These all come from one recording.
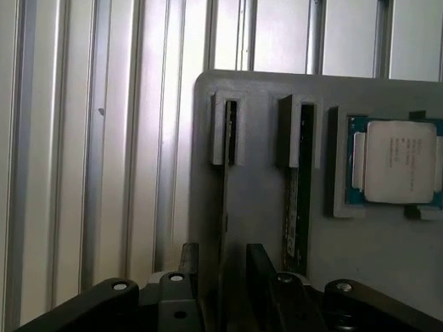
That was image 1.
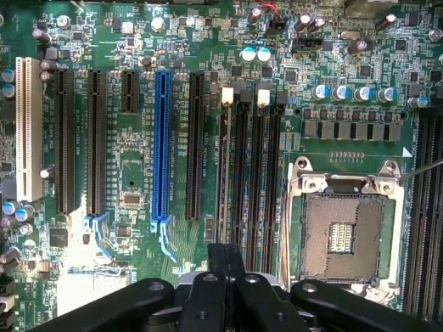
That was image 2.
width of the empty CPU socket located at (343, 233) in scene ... 0.048 m
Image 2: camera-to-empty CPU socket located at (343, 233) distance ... 0.213 m
